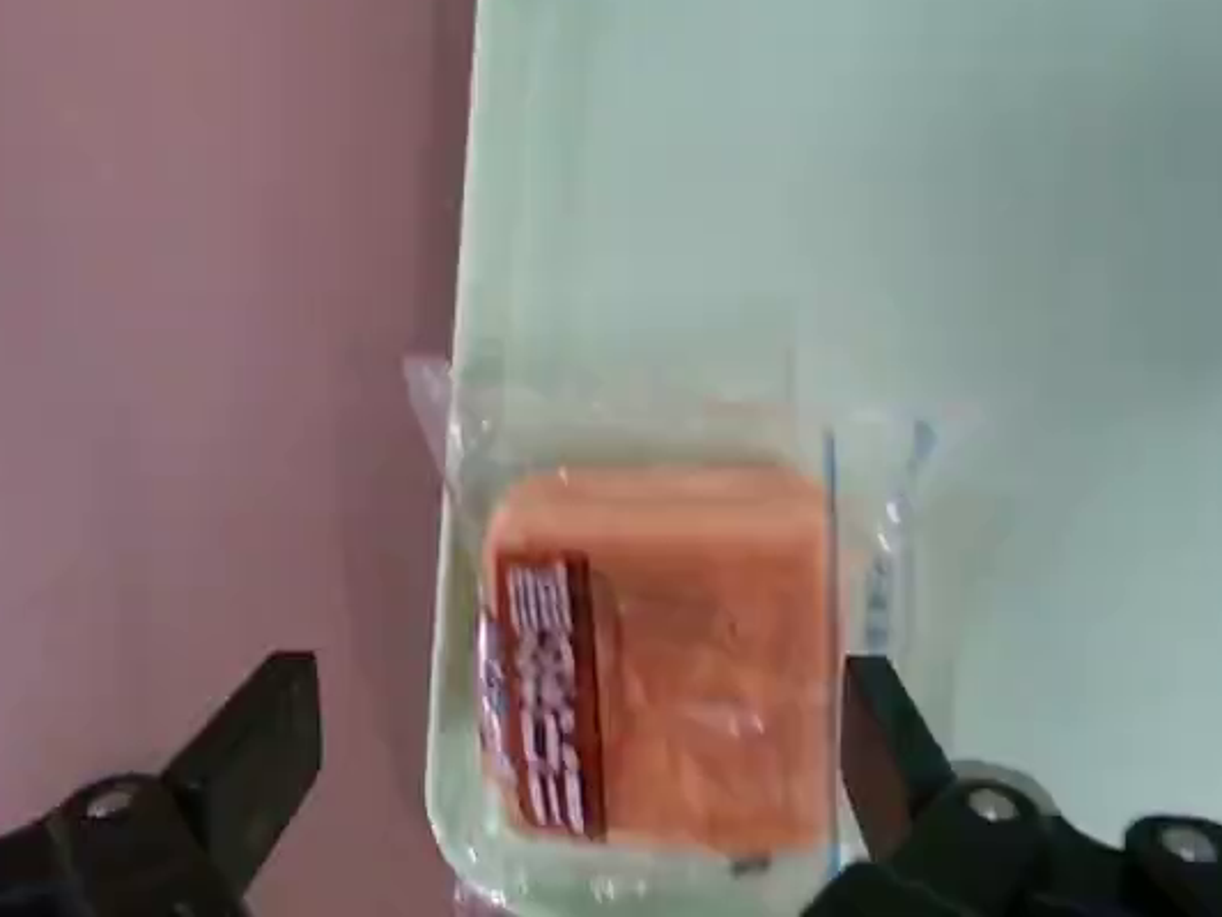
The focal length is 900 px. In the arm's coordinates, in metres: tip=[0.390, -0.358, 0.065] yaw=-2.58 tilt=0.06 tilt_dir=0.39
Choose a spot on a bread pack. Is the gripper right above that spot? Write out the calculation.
Bread pack: at (664, 653)
Where the gripper would land: (595, 635)
Offset right in the picture ≈ 0.013 m
Offset up in the picture ≈ -0.005 m
Picture right, in the arm's axes = (cos(yaw), sin(yaw)) = (cos(-2.58), sin(-2.58)) = (-0.846, -0.533)
Picture up, in the arm's axes = (-sin(yaw), cos(yaw)) = (0.533, -0.846)
Move = offset right · picture right + offset up · picture up = 0.013 · (-0.846, -0.533) + (-0.005) · (0.533, -0.846) = (-0.014, -0.003) m
New position = tip + move = (0.390, -0.358) + (-0.014, -0.003) = (0.376, -0.361) m
Distance to move = √((-0.014)² + (-0.003)²) = 0.014 m
Lined up (within 0.02 m)? 0.014 < 0.02, so yes
